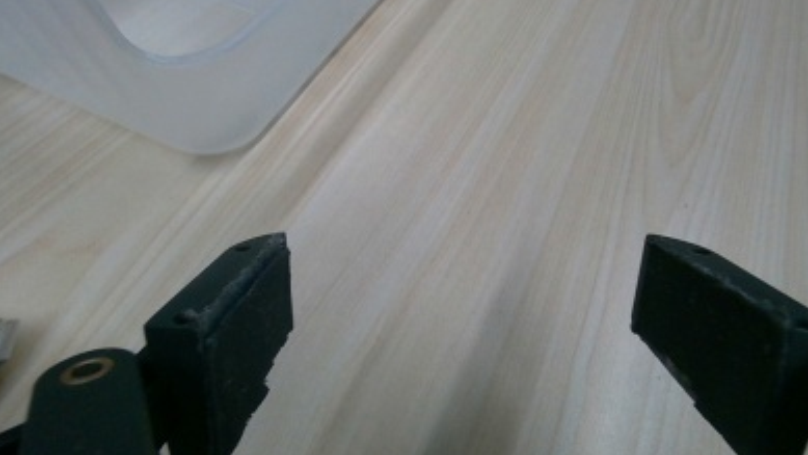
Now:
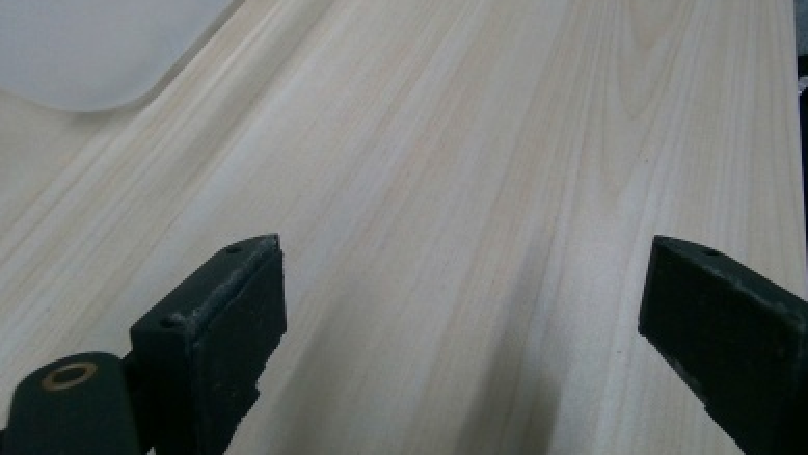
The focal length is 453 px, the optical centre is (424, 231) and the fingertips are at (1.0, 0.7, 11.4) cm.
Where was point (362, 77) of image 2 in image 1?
[429, 127]
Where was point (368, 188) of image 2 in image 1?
[435, 223]
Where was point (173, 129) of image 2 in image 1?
[272, 169]
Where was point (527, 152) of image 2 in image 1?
[575, 195]
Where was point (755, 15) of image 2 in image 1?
[792, 71]
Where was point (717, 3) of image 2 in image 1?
[755, 60]
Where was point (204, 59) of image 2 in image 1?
[297, 109]
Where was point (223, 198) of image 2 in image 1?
[313, 228]
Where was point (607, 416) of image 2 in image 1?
[646, 436]
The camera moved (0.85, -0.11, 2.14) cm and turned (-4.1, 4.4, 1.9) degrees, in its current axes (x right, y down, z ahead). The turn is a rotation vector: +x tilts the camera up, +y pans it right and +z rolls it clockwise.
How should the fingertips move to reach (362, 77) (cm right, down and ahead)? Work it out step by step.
Match in image 1: (429, 127)
Lens distortion: small
Without the rotation = (429, 127) rotated by (4.1, -4.4, -1.9) degrees = (390, 92)
Parallax in x = 390 - 362 = 28 px
Pixels from centre = 390 - 424 = -34 px
Depth = (focal length * move right - pixels from centre * move ahead) / parallax = (453 * 0.85 - (-34) * 2.14) / 28 = (385.05 - (-72.76)) / 28 = 457.81 / 28 = 16.4 cm
Right of the camera = (x - centre x) * depth / focal length = (362 - 424) * 16.4 / 453 = -2.2 cm
Down from the camera = (y - centre y) * depth / focal length = (77 - 231) * 16.4 / 453 = -5.6 cm
Offset = (right, down, depth) - fingertips = (-2.2, -5.6, 16.4) - (1.0, 0.7, 11.4) = (-3.2, -6.3, 5.0) cm
Would the fingertips close on that exact spot? no
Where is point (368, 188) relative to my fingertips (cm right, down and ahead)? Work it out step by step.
Match in image 1: (435, 223)
Lens distortion: small
Without the rotation = (435, 223) rotated by (4.1, -4.4, -1.9) degrees = (399, 191)
Parallax in x = 399 - 368 = 31 px
Pixels from centre = 399 - 424 = -25 px
Depth = (focal length * move right - pixels from centre * move ahead) / parallax = (453 * 0.85 - (-25) * 2.14) / 31 = (385.05 - (-53.5)) / 31 = 438.55 / 31 = 14.1 cm
Right of the camera = (x - centre x) * depth / focal length = (368 - 424) * 14.1 / 453 = -1.7 cm
Down from the camera = (y - centre y) * depth / focal length = (188 - 231) * 14.1 / 453 = -1.3 cm
Offset = (right, down, depth) - fingertips = (-1.7, -1.3, 14.1) - (1.0, 0.7, 11.4) = (-2.7, -2.0, 2.7) cm
Would the fingertips close on that exact spot? no
